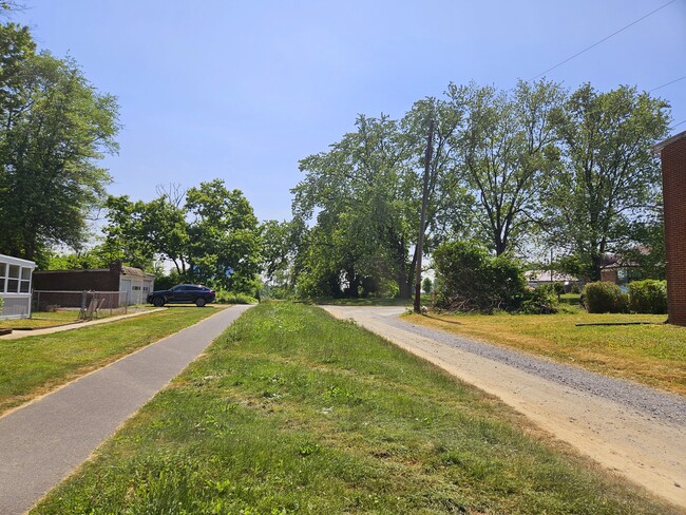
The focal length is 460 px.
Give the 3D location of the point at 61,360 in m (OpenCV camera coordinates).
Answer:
(-6.13, 2.24, 10.01)

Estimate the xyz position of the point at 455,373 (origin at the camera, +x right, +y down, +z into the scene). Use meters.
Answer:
(2.36, 2.43, 9.64)

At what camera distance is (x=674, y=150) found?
15516 mm

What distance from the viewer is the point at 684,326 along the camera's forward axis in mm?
14148

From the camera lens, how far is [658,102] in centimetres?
3853

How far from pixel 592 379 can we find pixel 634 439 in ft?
12.0

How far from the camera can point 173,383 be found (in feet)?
25.8

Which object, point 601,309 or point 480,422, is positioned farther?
point 601,309

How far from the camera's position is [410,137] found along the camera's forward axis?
44.4 meters

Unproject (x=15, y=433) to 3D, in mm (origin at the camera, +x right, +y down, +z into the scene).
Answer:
(-3720, 1995, 5211)

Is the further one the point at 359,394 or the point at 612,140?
the point at 612,140

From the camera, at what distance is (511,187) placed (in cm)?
4594

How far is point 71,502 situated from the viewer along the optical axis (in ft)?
10.9

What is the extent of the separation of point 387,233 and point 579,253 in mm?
18227

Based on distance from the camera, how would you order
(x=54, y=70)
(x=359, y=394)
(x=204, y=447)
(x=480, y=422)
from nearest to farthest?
1. (x=204, y=447)
2. (x=480, y=422)
3. (x=359, y=394)
4. (x=54, y=70)

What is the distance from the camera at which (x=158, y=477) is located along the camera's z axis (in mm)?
3607

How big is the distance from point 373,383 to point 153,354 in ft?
20.4

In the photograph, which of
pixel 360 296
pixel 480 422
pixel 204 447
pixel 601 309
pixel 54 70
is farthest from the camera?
pixel 360 296

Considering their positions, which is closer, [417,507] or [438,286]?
[417,507]

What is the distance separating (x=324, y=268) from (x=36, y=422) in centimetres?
4722

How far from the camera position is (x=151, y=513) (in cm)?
306

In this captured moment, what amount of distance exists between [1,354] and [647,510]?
1212 centimetres

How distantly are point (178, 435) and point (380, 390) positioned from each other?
3.34 meters
